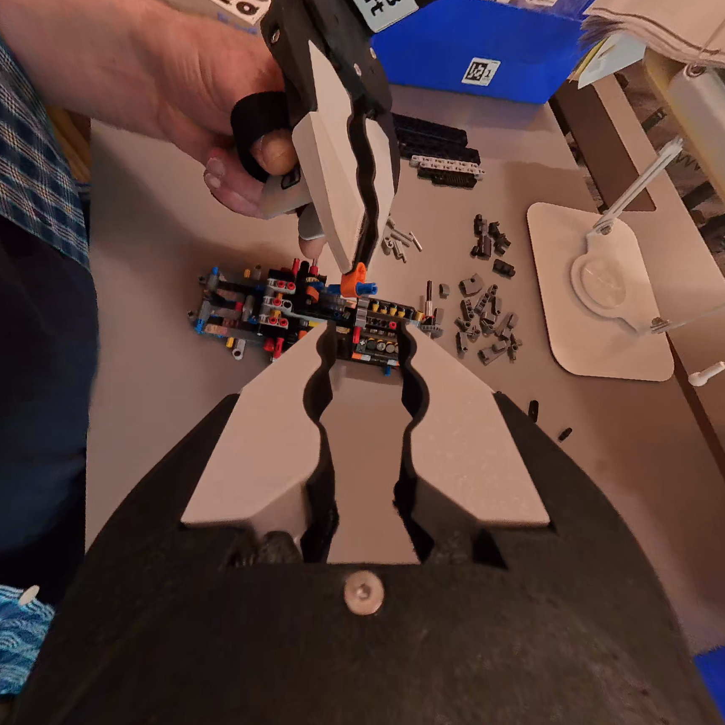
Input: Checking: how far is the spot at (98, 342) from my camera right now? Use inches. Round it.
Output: 10 in
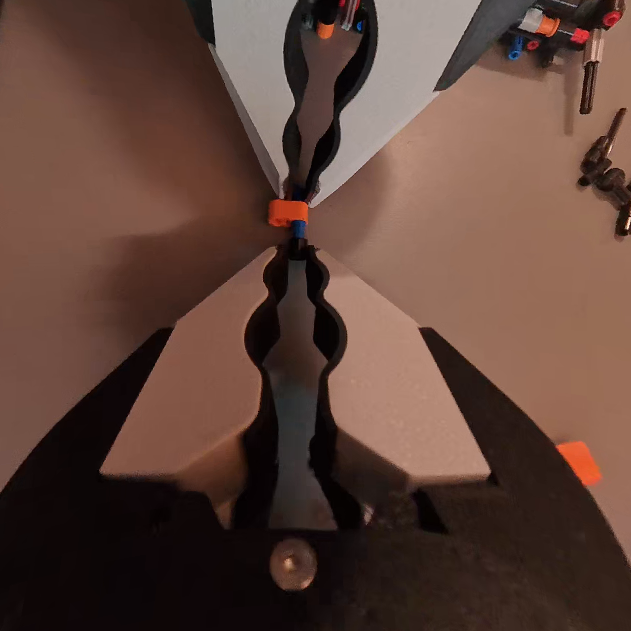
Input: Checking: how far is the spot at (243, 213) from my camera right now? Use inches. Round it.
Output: 6 in
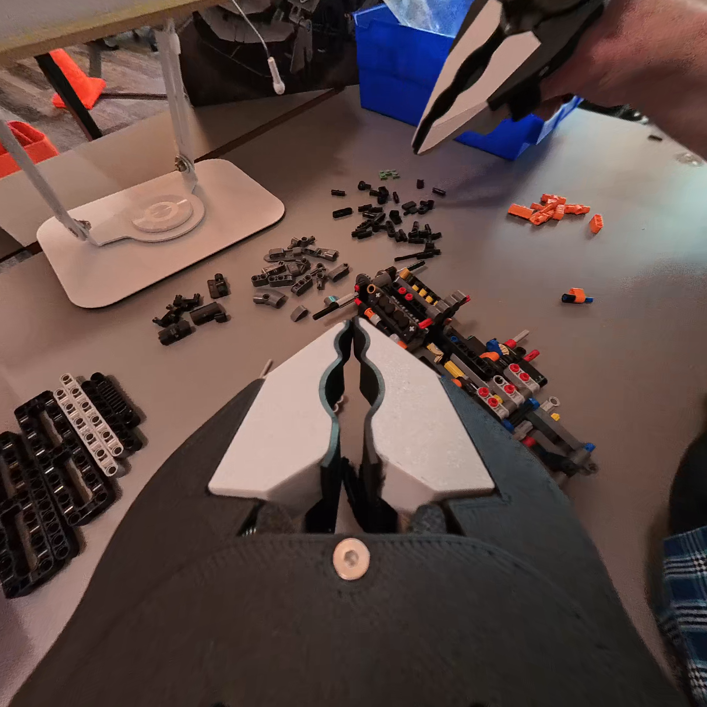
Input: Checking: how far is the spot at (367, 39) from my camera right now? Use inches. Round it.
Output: 16 in
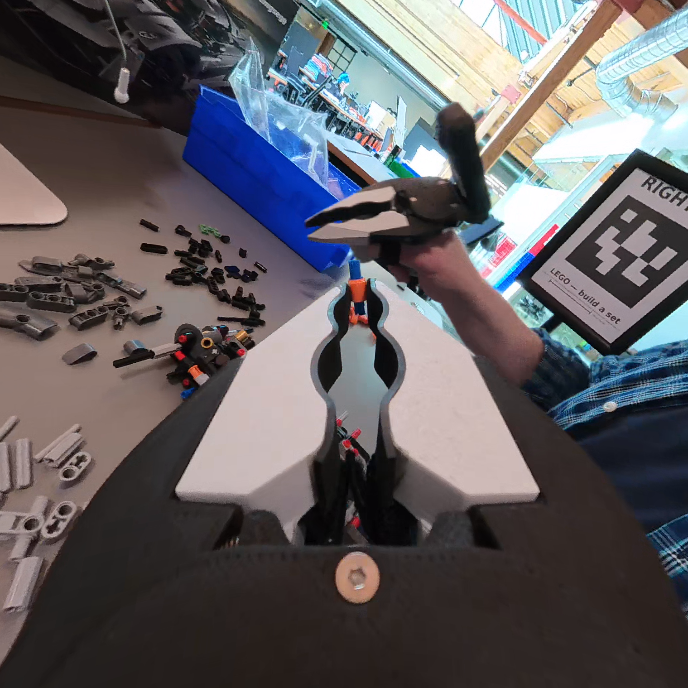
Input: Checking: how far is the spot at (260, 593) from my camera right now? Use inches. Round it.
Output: 2 in
